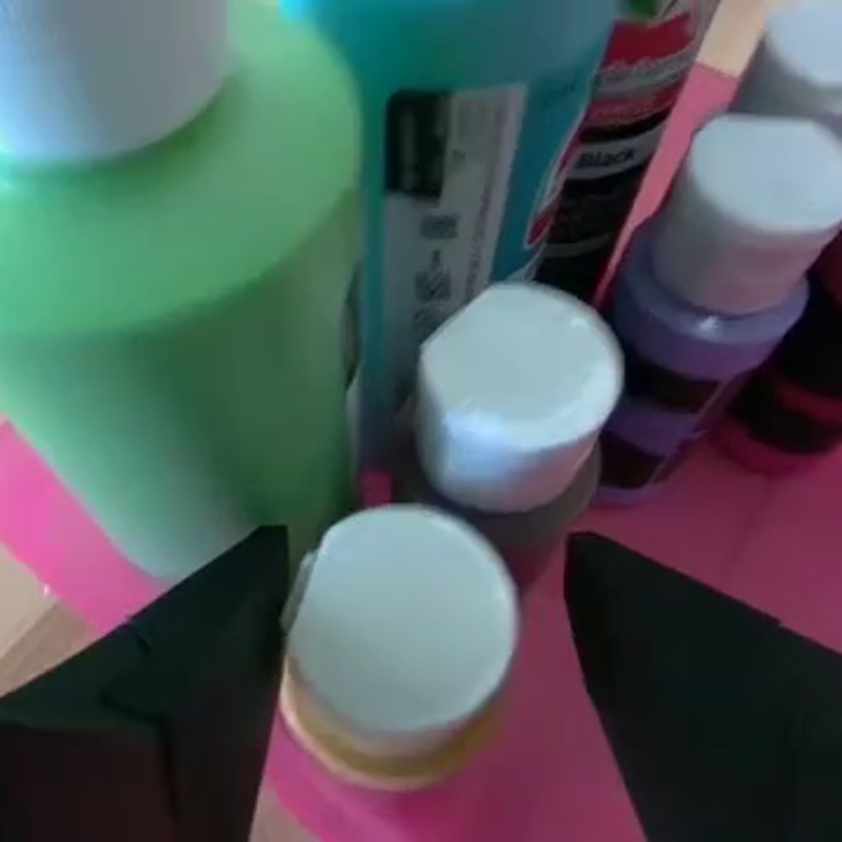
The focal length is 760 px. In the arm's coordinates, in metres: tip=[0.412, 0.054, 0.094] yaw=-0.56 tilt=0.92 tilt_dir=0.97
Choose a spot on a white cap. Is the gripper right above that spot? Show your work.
White cap: pixel (398, 630)
Where the gripper would land: (430, 559)
Offset right in the image ~ -0.007 m
Offset up in the image ~ -0.016 m
Image right, in the arm's axes = (cos(yaw), sin(yaw)) = (cos(-0.56), sin(-0.56)) = (0.847, -0.531)
Image up, in the arm's axes = (-sin(yaw), cos(yaw)) = (0.531, 0.847)
Move = offset right * image right + offset up * image up = -0.007 * (0.847, -0.531) + (-0.016) * (0.531, 0.847) = (-0.014, -0.010) m
Target = tip + move = (0.412, 0.054) + (-0.014, -0.010) = (0.398, 0.044) m
Length of the move = sqrt((-0.014)**2 + (-0.010)**2) = 0.017 m
Lined up (within 0.02 m)? 0.017 < 0.02, so yes
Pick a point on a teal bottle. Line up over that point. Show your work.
Teal bottle: pixel (482, 129)
Where the gripper would land: (430, 559)
Offset right in the image ~ 0.005 m
Offset up in the image ~ 0.045 m
Image right, in the arm's axes = (cos(yaw), sin(yaw)) = (cos(-0.56), sin(-0.56)) = (0.847, -0.531)
Image up, in the arm's axes = (-sin(yaw), cos(yaw)) = (0.531, 0.847)
Move = offset right * image right + offset up * image up = 0.005 * (0.847, -0.531) + 0.045 * (0.531, 0.847) = (0.028, 0.035) m
Target = tip + move = (0.412, 0.054) + (0.028, 0.035) = (0.440, 0.089) m
Length of the move = sqrt(0.028**2 + 0.035**2) = 0.045 m
Lined up to begin with (within 0.02 m)? 0.045 >= 0.02, so no
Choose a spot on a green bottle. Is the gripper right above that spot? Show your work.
Green bottle: pixel (132, 279)
Where the gripper would land: (430, 559)
Offset right in the image ~ -0.031 m
Offset up in the image ~ 0.001 m
Image right, in the arm's axes = (cos(yaw), sin(yaw)) = (cos(-0.56), sin(-0.56)) = (0.847, -0.531)
Image up, in the arm's axes = (-sin(yaw), cos(yaw)) = (0.531, 0.847)
Move = offset right * image right + offset up * image up = -0.031 * (0.847, -0.531) + 0.001 * (0.531, 0.847) = (-0.026, 0.017) m
Target = tip + move = (0.412, 0.054) + (-0.026, 0.017) = (0.386, 0.071) m
Length of the move = sqrt((-0.026)**2 + 0.017**2) = 0.031 m
Lined up (within 0.02 m)? 0.031 >= 0.02, so no
